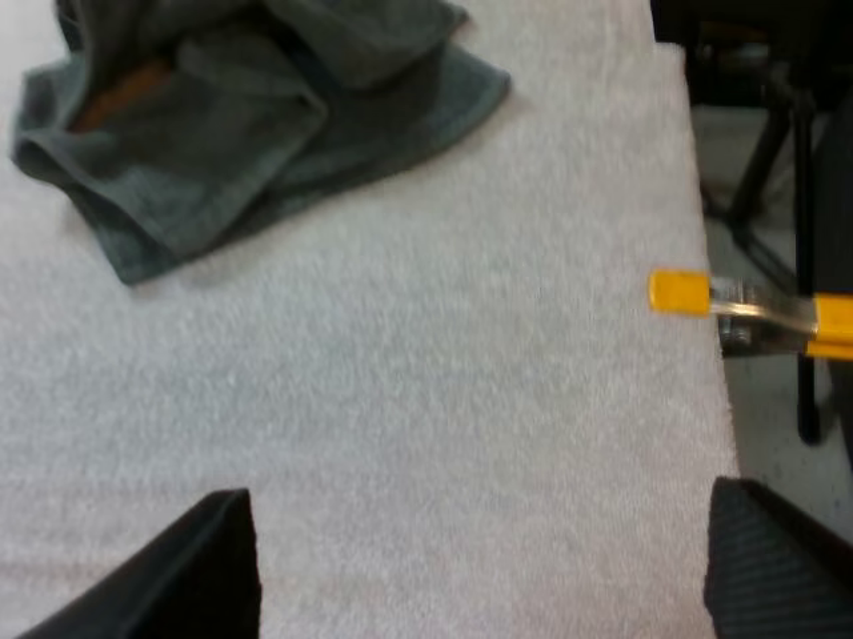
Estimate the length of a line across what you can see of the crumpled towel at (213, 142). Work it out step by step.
True size ≈ 25.3 cm
Edge pixels: (13, 142), (457, 142)
Apparent size = 457 − 13 = 444 px
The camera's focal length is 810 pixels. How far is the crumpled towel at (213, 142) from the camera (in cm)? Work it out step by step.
Depth = focal length × true size ÷ apparent size = 810 × 25.3 ÷ 444 = 46.2 cm
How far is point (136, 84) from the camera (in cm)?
49.1
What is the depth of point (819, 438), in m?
1.008
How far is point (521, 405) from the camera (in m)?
0.430
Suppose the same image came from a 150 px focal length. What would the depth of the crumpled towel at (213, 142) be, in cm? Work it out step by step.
Depth = focal length × true size ÷ apparent size = 150 × 25.3 ÷ 444 = 8.5 cm
